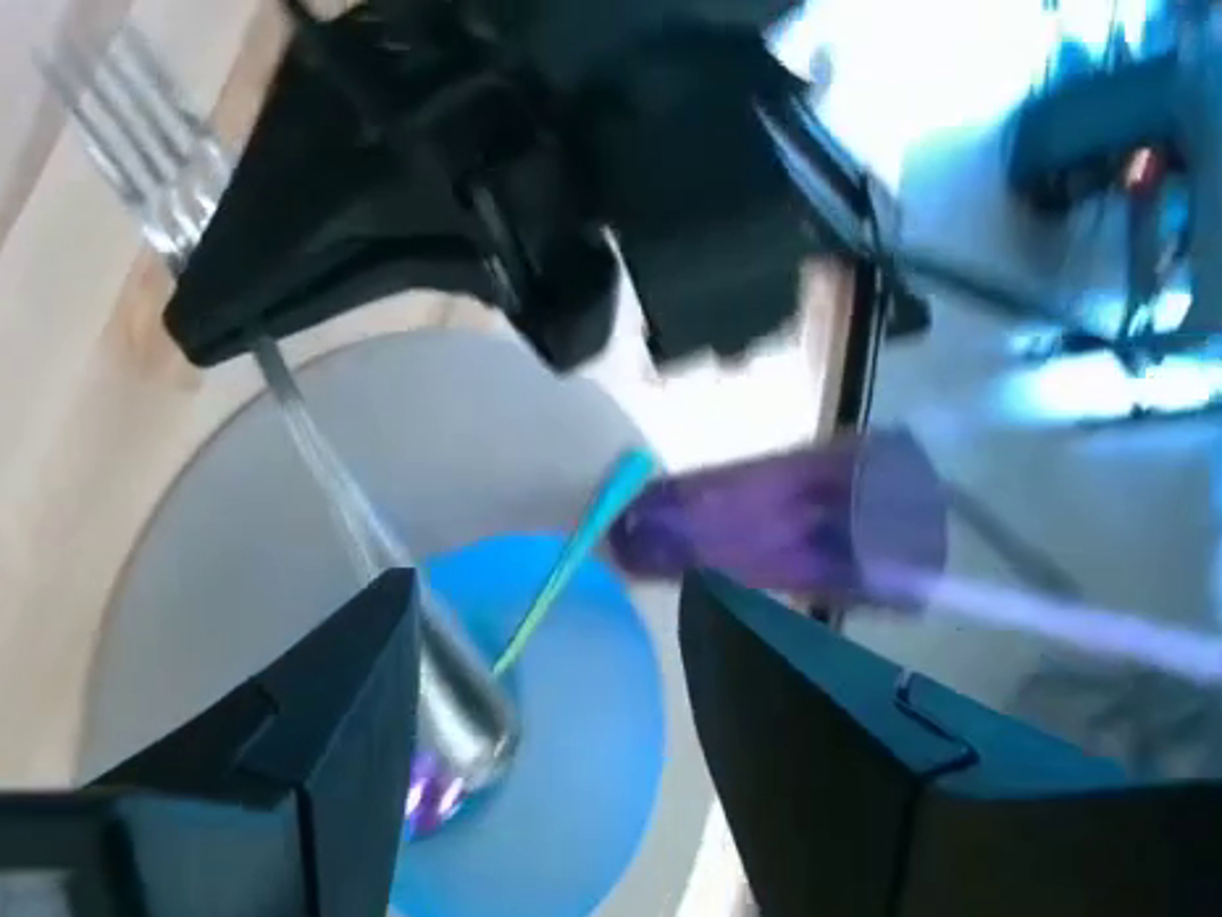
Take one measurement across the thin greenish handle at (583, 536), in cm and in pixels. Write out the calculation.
Actual span ≈ 9.8 cm
Opposite edges: (518, 625), (648, 450)
Span in the image = √((648 − 518)² + (625 − 450)²) = 218 px
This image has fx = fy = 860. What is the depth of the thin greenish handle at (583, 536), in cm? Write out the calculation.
Depth = focal length × actual span ÷ span in the image = 860 × 9.8 ÷ 218 = 38.7 cm
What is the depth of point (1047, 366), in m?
3.225
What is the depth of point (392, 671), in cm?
8.3
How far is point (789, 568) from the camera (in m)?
0.393
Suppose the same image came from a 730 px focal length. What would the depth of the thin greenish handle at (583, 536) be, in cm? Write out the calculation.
Depth = focal length × actual span ÷ span in the image = 730 × 9.8 ÷ 218 = 32.8 cm
